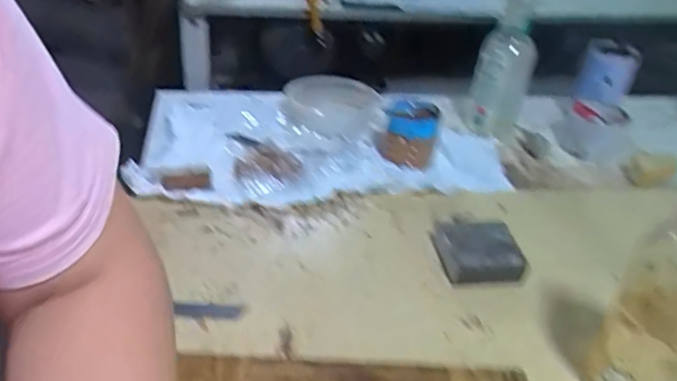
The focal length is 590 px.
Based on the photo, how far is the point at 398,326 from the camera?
499mm

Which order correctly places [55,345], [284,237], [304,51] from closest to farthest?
[55,345], [284,237], [304,51]

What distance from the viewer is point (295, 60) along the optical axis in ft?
4.073

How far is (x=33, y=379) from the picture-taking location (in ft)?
0.877

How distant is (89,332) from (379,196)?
42.1cm

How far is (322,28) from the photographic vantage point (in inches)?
47.04

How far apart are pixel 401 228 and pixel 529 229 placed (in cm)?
14.7

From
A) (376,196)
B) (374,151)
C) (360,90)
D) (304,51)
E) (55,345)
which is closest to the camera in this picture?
(55,345)

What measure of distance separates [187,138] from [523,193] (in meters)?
0.415

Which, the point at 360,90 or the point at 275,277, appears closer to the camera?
the point at 275,277

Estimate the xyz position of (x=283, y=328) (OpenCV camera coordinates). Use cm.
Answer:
(-4.6, 11.4, 48.8)

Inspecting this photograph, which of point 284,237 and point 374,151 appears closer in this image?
point 284,237

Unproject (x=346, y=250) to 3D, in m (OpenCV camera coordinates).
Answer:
(0.008, 0.059, 0.581)

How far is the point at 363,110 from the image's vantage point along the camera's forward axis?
84.1 centimetres

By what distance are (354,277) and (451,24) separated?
96.8cm

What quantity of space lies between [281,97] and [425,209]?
0.936ft

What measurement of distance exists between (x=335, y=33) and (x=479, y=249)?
2.676ft

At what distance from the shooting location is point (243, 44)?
132.1 centimetres

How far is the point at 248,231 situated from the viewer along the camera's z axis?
584 millimetres

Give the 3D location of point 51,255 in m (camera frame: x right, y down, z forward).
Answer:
(-0.125, 0.028, 0.257)

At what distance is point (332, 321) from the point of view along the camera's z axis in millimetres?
502

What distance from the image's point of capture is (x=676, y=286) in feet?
1.304

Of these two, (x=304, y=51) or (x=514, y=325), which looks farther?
(x=304, y=51)
